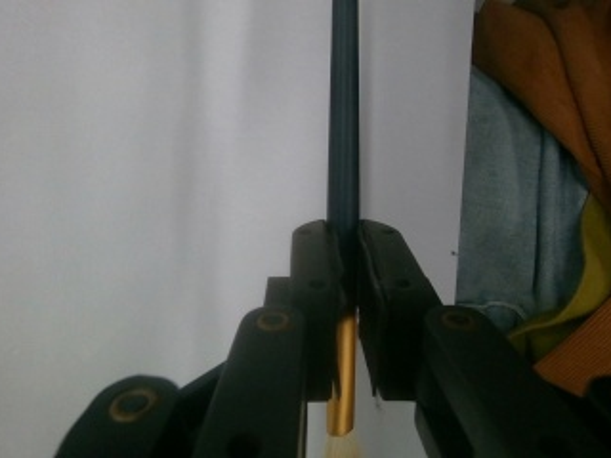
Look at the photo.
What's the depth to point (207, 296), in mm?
171 mm
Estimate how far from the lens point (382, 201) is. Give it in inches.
7.3 in
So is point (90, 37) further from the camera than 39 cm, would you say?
No
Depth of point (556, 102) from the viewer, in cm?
24.4 cm
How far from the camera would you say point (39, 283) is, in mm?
164 mm
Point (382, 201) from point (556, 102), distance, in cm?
14.4 cm
